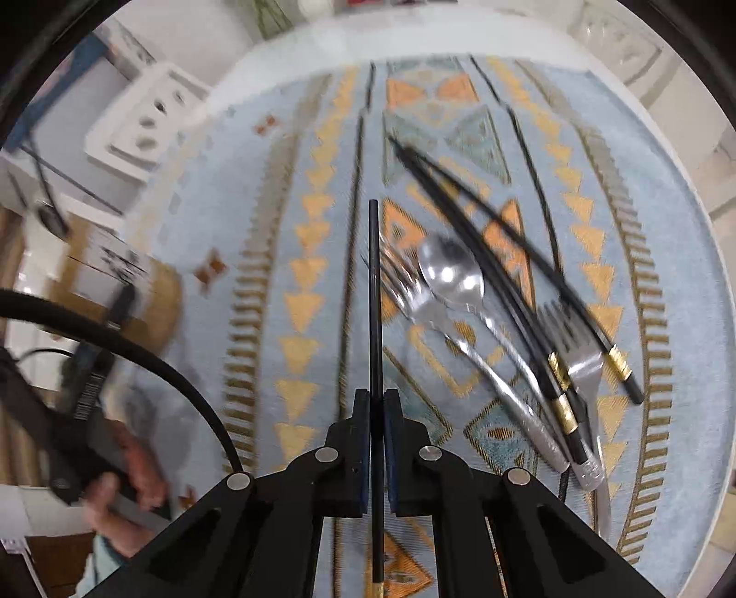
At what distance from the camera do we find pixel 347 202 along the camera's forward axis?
17.9 cm

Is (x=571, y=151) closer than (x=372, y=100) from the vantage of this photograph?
Yes

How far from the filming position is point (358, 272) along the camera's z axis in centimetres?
16.4

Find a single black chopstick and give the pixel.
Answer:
(375, 295)

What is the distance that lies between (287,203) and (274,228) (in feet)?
0.075

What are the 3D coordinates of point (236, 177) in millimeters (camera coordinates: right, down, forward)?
(-126, -142, 221)

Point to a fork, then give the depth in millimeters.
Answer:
(414,299), 152 millimeters

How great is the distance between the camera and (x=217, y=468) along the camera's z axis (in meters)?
0.158

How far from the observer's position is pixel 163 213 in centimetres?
25.0

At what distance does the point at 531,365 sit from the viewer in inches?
4.99

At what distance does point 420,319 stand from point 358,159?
0.432 ft

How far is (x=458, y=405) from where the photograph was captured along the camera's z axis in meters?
0.133

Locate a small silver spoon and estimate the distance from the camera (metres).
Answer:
(453, 276), 0.149 metres

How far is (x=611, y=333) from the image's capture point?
0.116 metres

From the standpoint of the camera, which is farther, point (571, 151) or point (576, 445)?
point (571, 151)

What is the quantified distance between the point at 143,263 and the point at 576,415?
31.2cm

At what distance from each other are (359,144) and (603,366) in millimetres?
225

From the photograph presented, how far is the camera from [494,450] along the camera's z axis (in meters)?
0.123

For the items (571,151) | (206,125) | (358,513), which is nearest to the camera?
(358,513)

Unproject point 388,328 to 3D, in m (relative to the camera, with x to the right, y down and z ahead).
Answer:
(0.011, 0.001, 0.152)
